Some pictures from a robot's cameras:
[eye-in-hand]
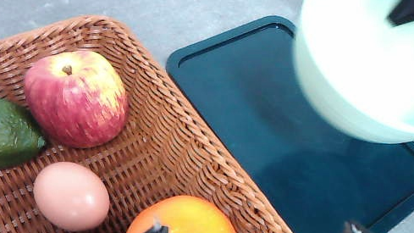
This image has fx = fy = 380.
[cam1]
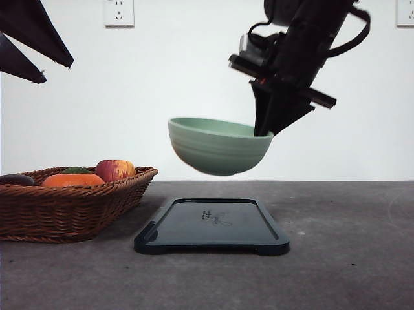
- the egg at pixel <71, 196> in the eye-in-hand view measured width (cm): 5.7
